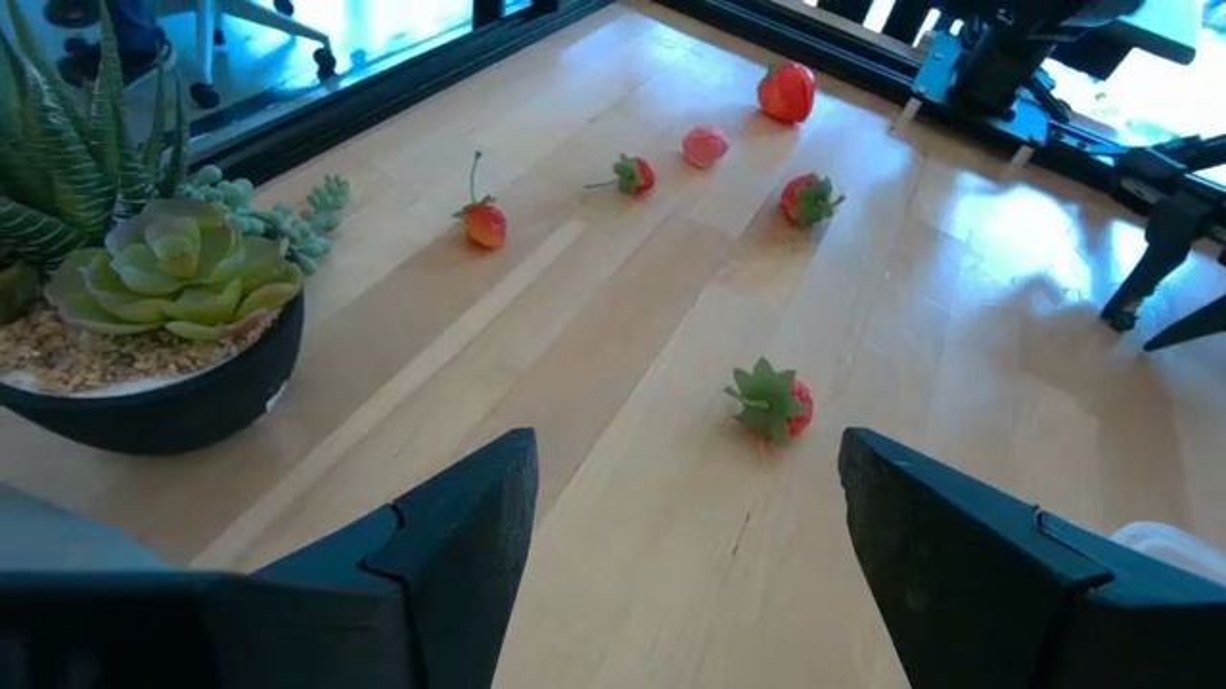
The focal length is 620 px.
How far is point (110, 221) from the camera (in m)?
0.207
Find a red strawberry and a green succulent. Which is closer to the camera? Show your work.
Red strawberry: pixel (811, 203), depth ≈ 41.5 cm
Green succulent: pixel (188, 278), depth ≈ 20.4 cm
Comparison: 20.4 < 41.5
Answer: green succulent
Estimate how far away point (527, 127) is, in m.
0.445
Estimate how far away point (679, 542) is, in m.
0.260
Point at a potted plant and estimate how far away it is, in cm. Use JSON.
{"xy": [150, 270], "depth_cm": 20.0}
